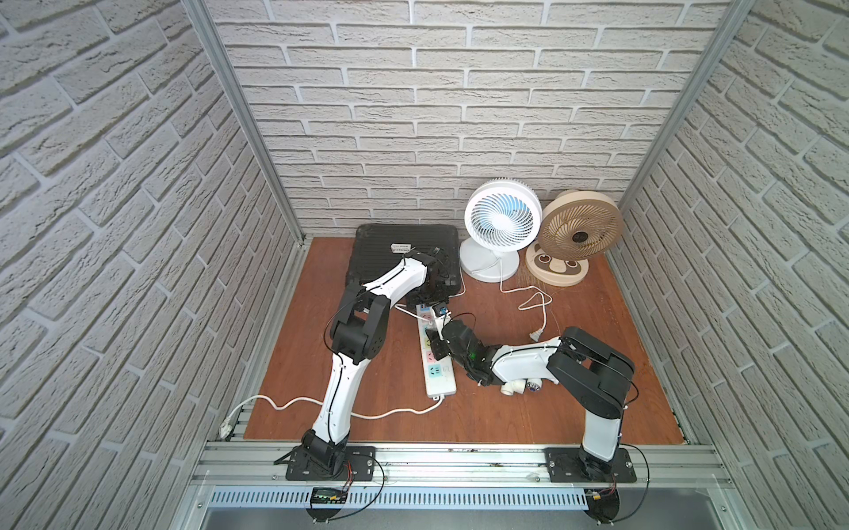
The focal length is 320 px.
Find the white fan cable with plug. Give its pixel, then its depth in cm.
(536, 337), 94.3 cm
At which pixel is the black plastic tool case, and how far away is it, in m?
(376, 247), 1.088 m
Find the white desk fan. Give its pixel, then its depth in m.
(501, 223), 0.938 m
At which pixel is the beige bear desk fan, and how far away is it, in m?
(577, 227), 0.920 m
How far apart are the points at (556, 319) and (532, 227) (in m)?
0.314
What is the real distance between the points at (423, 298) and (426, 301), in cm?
3.1
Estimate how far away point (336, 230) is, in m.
1.249
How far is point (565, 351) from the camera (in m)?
0.545
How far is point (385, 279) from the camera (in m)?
0.661
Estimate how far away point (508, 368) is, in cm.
63.9
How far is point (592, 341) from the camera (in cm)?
53.0
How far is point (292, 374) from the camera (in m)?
0.897
